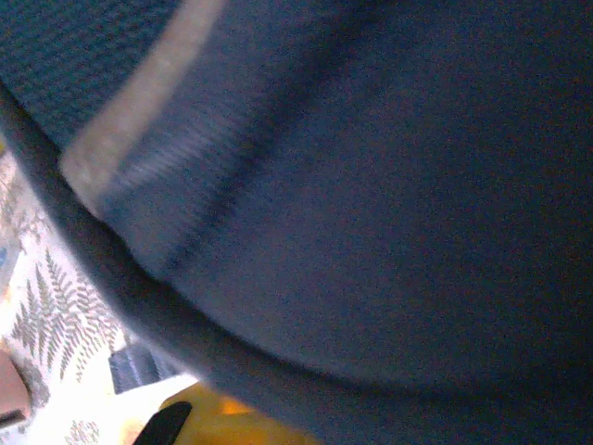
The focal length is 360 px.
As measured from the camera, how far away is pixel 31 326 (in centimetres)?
28.6

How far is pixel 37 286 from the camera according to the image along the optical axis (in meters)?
0.28

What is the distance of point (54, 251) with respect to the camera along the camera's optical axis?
27.6 centimetres

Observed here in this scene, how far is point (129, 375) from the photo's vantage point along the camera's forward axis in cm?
22.4

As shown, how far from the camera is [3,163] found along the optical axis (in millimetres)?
324

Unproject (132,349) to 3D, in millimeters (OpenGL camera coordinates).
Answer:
(-104, -80, -224)

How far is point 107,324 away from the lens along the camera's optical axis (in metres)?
0.24

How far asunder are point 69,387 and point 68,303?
0.194 feet

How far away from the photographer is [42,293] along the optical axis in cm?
28.1

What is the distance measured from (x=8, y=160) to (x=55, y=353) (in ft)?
0.59

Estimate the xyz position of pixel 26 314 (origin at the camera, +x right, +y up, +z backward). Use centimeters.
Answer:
(-22.2, -7.5, -29.1)

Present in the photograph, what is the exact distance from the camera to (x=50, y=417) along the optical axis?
0.873 feet

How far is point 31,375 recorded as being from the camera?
282 mm

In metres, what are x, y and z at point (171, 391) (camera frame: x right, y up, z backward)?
(-0.073, -0.097, -0.205)

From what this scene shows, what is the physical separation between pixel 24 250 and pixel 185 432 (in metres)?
0.32
